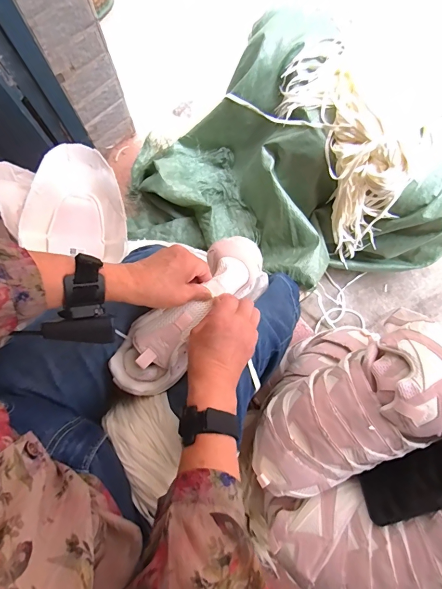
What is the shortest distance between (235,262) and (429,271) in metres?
0.792

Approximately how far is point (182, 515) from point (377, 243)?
2.389 ft

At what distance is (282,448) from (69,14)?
2.738 feet

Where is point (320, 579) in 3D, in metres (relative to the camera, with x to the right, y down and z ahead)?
(0.133, 0.381, 0.454)

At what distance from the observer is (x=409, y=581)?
424mm

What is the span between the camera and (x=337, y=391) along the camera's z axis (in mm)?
475

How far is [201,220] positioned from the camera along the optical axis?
0.866m

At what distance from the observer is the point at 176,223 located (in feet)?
2.962

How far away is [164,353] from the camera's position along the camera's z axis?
41.9 centimetres

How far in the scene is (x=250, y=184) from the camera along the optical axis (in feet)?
2.876

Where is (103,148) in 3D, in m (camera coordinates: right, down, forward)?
(-0.333, -0.414, 0.966)

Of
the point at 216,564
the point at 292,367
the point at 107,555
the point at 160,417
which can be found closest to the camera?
the point at 216,564

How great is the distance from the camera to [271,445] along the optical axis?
0.478 m

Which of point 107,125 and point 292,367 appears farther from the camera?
point 107,125

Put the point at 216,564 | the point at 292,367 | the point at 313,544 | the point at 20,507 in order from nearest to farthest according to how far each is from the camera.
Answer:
the point at 20,507 < the point at 216,564 < the point at 313,544 < the point at 292,367

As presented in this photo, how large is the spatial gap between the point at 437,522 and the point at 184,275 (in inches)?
17.27

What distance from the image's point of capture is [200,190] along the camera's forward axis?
0.902 metres

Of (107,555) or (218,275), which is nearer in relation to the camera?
(107,555)

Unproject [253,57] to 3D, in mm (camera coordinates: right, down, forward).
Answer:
(75, -548, 787)

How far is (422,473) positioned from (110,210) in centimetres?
62.0

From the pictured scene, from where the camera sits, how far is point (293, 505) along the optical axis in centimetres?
53.7

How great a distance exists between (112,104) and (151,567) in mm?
944

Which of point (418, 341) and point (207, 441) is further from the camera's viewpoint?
point (418, 341)
